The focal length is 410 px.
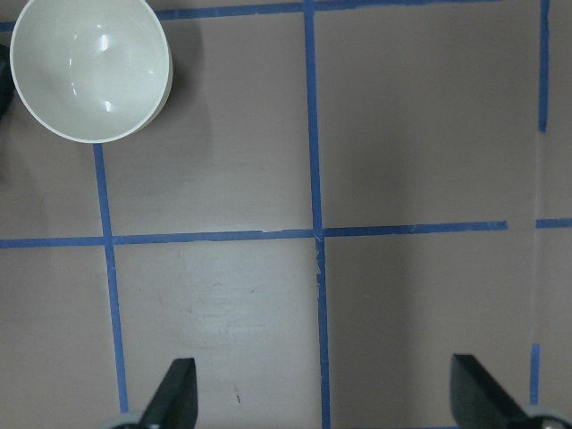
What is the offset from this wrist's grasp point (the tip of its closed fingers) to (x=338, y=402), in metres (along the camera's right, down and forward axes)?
(0.047, 0.164, 0.331)

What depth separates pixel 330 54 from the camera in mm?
442

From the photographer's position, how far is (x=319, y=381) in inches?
19.25

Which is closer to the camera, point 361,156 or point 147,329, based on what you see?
point 361,156

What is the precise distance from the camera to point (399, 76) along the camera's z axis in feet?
1.451

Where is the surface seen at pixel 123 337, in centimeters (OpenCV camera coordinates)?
(-19.5, 14.4, 49.1)

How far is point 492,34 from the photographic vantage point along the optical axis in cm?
43.3

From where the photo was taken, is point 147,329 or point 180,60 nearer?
point 180,60

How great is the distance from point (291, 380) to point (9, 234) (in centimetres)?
37.1

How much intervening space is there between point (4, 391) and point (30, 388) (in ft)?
0.111

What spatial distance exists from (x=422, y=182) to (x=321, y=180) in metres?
0.111

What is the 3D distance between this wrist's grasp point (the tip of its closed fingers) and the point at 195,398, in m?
0.048

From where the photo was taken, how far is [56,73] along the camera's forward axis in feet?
1.422

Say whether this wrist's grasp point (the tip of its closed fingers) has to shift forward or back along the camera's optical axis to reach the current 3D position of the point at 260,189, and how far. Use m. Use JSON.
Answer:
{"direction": "forward", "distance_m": 0.303}

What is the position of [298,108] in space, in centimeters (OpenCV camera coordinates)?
(1.1, -11.7, 45.1)

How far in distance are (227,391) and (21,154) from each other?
0.363 meters

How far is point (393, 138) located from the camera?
45.0cm

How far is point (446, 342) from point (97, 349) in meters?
0.410

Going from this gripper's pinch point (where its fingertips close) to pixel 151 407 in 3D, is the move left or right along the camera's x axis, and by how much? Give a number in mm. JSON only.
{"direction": "left", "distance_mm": 50}

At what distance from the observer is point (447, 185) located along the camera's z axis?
0.455 meters

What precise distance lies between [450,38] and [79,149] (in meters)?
0.423

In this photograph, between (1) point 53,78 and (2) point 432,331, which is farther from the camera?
(2) point 432,331

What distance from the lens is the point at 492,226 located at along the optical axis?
1.504ft

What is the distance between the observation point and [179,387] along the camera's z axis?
4.96 inches

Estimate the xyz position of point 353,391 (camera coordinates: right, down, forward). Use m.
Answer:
(0.077, 0.208, 0.489)
